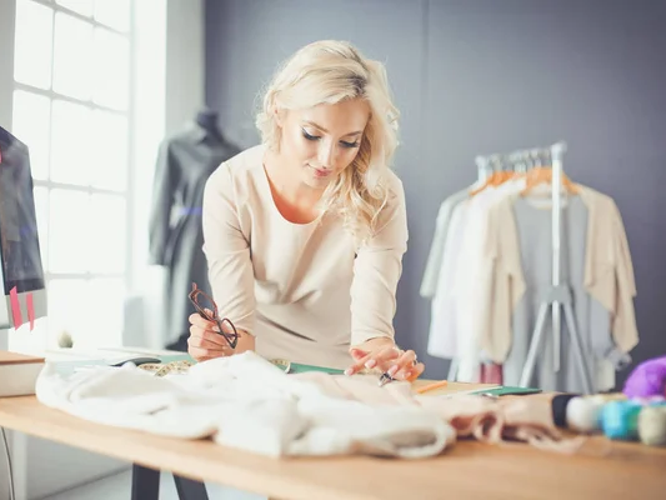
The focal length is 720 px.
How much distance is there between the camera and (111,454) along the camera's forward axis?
0.68m

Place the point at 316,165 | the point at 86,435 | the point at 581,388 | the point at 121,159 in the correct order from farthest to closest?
the point at 121,159 → the point at 581,388 → the point at 316,165 → the point at 86,435

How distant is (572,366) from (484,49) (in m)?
1.19

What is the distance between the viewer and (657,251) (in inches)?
92.4

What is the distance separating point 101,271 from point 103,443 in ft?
7.25

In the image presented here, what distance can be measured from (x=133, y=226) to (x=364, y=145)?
1638mm

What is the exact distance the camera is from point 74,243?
105 inches

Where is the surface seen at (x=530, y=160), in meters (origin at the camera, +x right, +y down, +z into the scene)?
(0.70, -0.32, 2.55)

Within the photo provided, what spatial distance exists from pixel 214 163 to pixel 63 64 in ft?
2.06

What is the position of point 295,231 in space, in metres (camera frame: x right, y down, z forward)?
(-0.08, -0.04, 1.54)

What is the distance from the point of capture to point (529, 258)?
238cm

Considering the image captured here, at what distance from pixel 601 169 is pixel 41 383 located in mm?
2070

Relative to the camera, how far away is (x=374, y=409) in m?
0.68

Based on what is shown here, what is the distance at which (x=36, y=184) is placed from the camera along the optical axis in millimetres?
2482

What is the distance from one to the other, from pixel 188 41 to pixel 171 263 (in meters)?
0.90

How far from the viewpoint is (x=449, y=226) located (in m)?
2.57

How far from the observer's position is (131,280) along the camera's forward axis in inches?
114

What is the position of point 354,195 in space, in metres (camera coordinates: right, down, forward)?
(0.04, -0.11, 1.48)

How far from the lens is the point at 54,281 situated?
2.59 m

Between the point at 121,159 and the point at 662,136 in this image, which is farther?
the point at 121,159

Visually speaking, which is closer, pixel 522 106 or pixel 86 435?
pixel 86 435

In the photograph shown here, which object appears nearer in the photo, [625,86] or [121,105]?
[625,86]

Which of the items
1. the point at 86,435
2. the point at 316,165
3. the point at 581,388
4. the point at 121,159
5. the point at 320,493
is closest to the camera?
the point at 320,493
